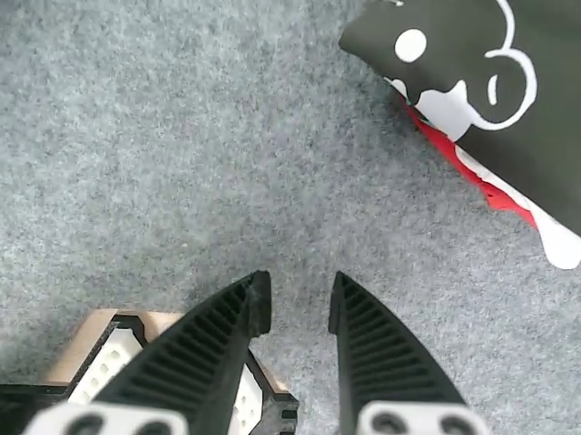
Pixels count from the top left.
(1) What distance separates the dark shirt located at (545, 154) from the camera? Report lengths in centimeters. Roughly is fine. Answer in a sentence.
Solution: Measured from the camera, the dark shirt located at (545, 154) is 15 centimeters away.
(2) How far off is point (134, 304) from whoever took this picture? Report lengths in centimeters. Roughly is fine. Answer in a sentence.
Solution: From the viewpoint of this photo, point (134, 304) is 23 centimeters away.
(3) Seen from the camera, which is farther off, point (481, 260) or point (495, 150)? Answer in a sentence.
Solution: Between point (481, 260) and point (495, 150), the one lying at greater depth is point (481, 260).
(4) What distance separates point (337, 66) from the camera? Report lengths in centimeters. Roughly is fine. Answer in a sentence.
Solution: In this image, the depth of point (337, 66) is roughly 20 centimeters.
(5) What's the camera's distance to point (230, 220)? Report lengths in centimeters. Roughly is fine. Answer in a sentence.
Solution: Relative to the camera, point (230, 220) sits at a depth of 22 centimeters.
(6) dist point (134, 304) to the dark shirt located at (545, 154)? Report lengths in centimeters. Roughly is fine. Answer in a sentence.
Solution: The 3D distance between point (134, 304) and the dark shirt located at (545, 154) comes to 21 centimeters.
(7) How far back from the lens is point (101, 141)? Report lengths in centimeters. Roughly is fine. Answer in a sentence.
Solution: The range from the camera to point (101, 141) is 21 centimeters.
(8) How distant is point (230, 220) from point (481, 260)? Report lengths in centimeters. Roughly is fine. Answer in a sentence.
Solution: Measured in 3D, the distance from point (481, 260) to point (230, 220) is 15 centimeters.
